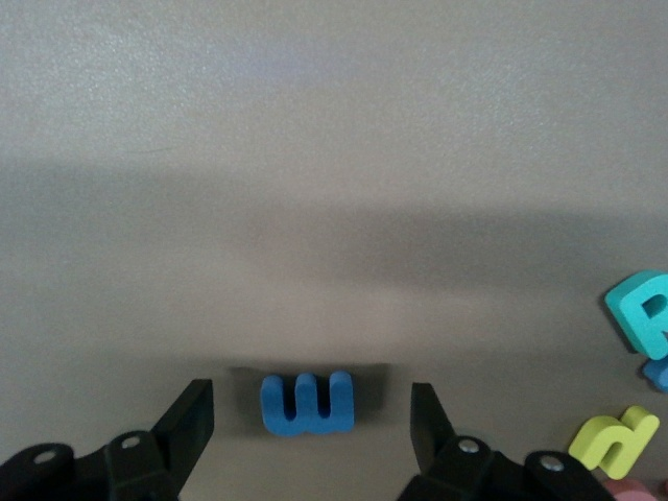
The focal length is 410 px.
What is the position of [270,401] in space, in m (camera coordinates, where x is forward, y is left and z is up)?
(0.160, 0.026, -0.058)

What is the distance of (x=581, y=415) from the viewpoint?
0.577ft

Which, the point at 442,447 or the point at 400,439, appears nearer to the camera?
the point at 442,447

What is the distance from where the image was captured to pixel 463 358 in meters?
0.17

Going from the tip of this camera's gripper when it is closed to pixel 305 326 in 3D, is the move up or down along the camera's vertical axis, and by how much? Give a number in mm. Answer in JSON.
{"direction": "up", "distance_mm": 34}

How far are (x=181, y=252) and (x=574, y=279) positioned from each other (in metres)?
0.15

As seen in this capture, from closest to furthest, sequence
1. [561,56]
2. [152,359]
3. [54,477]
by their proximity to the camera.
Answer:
[54,477], [561,56], [152,359]

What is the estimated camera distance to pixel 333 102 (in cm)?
14.0

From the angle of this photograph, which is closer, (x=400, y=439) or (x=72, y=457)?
(x=72, y=457)

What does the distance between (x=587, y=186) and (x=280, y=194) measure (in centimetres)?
11.5

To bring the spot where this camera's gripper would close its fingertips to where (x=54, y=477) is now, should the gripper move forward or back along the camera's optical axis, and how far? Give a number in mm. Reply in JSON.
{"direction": "back", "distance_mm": 68}

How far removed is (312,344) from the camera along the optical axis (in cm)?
16.2

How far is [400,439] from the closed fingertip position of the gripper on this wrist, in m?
0.04

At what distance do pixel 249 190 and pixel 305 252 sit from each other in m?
0.03

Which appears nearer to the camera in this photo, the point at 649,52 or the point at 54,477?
the point at 54,477

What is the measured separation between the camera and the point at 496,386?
17.0 cm

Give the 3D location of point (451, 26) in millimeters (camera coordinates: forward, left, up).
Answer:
(136, -39, 77)

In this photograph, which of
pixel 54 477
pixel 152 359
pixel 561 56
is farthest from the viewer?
pixel 152 359

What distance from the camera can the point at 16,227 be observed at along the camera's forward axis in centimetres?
14.5

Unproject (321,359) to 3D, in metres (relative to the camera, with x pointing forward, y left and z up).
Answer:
(0.163, 0.006, -0.042)

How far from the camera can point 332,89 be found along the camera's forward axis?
139 millimetres

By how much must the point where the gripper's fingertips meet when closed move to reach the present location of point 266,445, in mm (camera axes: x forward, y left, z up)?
(8, 20, -19)

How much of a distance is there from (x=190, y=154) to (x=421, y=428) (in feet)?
0.40

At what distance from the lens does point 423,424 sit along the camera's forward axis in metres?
0.13

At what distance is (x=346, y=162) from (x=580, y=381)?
13.6cm

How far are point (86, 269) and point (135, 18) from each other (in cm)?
9.0

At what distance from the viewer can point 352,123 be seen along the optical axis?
14.2 centimetres
